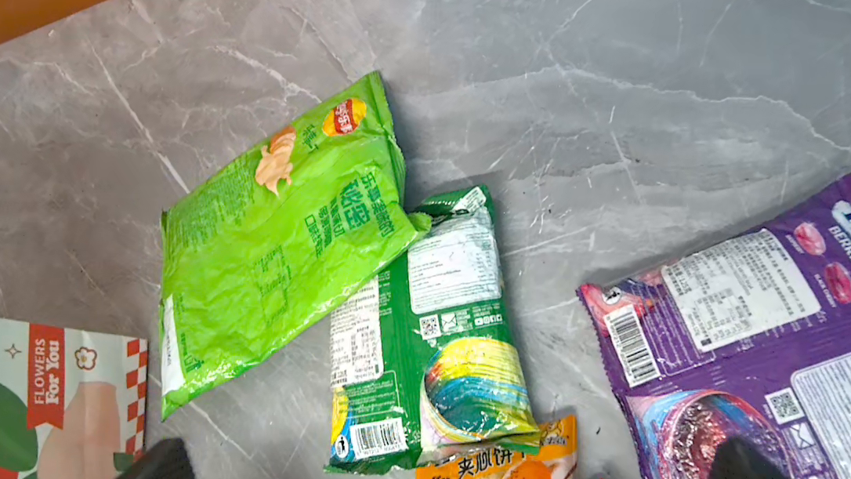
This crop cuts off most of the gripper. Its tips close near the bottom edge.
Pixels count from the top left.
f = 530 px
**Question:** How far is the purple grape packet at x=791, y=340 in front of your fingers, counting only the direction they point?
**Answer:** Roughly 0.126 m

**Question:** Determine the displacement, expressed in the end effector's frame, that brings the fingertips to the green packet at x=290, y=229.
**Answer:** 0.112 m left, 0.127 m down and 0.266 m forward

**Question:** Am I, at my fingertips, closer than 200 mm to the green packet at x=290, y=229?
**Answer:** No

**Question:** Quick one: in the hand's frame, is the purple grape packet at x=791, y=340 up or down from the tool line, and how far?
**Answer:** 0.096 m down

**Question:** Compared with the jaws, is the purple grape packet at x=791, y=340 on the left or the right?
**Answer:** Right

